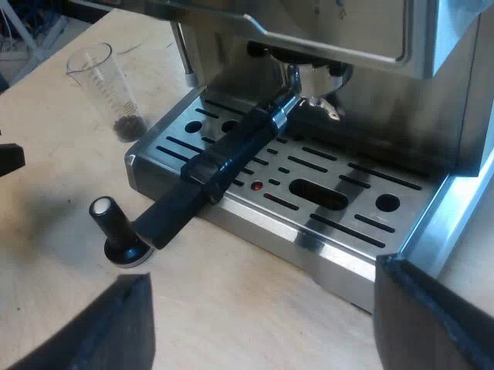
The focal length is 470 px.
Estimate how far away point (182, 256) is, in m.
0.469
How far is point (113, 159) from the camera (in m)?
0.585
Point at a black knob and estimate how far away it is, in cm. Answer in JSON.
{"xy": [116, 226], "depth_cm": 44.5}
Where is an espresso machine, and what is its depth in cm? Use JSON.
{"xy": [332, 46], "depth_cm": 23.5}
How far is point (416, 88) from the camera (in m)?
0.377
